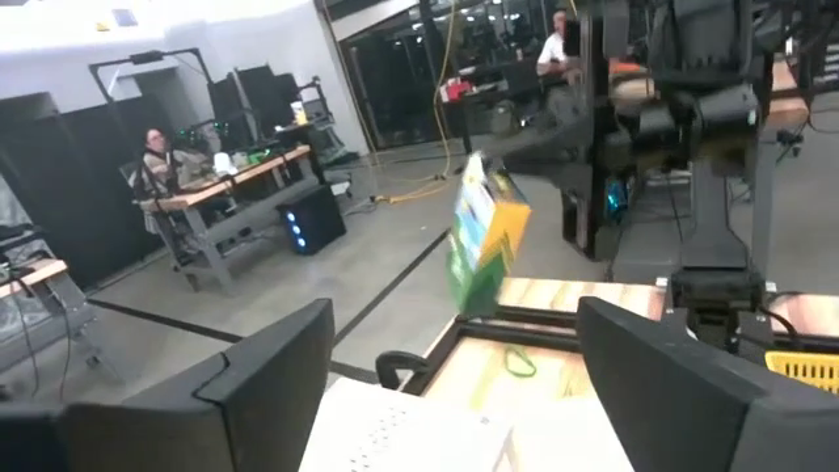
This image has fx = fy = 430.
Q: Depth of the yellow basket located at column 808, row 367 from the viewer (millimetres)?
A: About 452 millimetres
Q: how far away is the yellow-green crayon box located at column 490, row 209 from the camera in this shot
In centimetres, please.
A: About 27.1 centimetres
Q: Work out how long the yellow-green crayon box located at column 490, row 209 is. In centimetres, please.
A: About 10.3 centimetres
